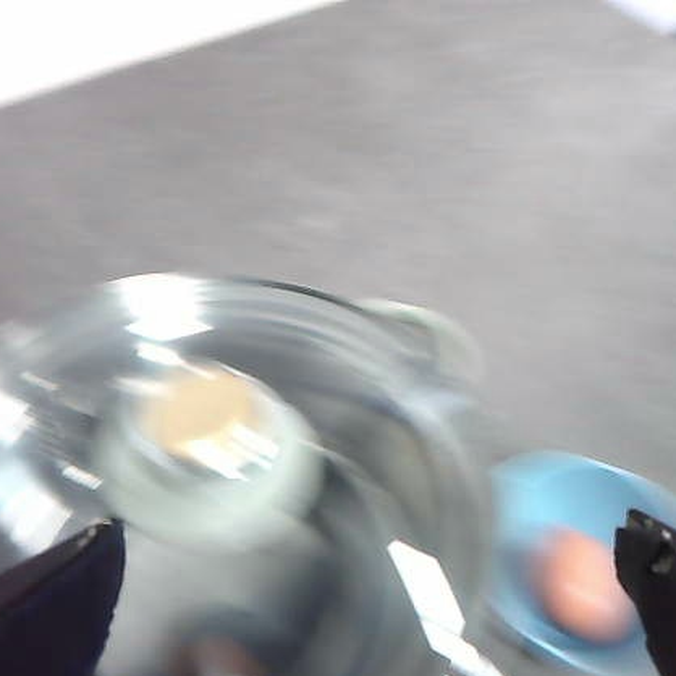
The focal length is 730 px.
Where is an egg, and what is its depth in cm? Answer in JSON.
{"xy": [573, 581], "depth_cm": 39.0}
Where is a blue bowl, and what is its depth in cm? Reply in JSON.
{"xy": [547, 492], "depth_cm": 42.5}
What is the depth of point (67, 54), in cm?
66.1
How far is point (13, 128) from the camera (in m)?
0.616
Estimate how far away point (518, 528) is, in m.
0.427
